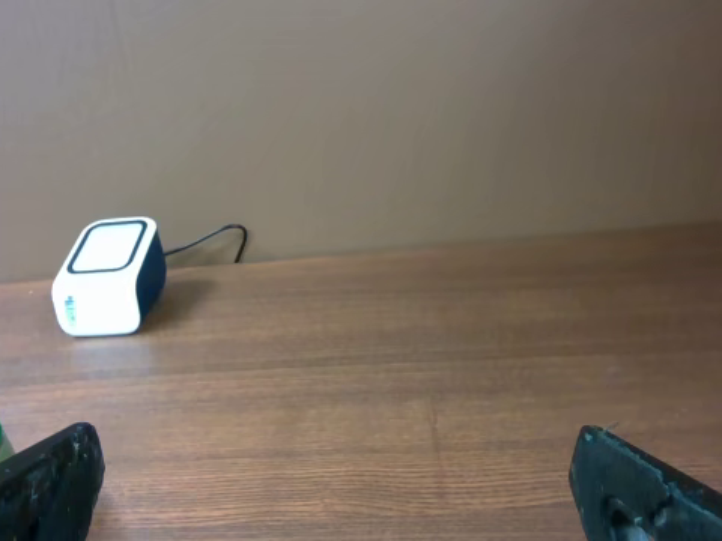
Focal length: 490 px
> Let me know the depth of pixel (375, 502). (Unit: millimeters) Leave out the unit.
297
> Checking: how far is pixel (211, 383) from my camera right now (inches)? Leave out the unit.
16.1
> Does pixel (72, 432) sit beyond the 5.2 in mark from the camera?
Nope
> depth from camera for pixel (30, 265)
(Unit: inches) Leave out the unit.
24.7
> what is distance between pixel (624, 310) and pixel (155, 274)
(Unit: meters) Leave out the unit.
0.483
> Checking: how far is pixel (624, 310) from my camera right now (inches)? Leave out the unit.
18.7
